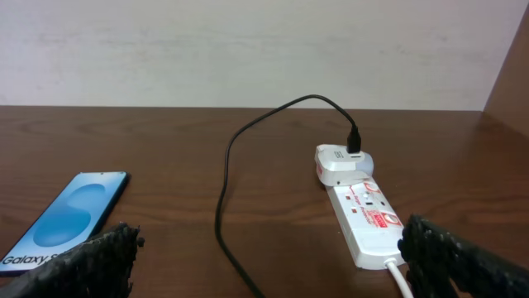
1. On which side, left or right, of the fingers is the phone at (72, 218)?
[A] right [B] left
[B]
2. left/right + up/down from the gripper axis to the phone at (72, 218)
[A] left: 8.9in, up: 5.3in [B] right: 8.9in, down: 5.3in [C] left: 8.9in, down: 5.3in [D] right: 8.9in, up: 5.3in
[C]
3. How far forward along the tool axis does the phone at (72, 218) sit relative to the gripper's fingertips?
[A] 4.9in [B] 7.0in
[B]
